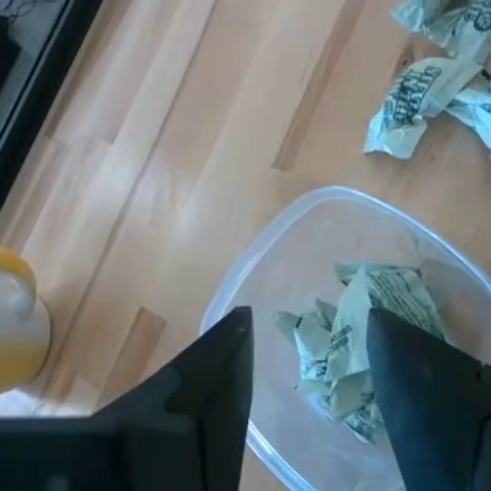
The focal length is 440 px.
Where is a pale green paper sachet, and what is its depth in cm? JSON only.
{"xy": [435, 77], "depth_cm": 18.3}
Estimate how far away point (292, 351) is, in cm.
19.5
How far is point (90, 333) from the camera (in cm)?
26.3
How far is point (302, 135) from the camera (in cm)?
22.7
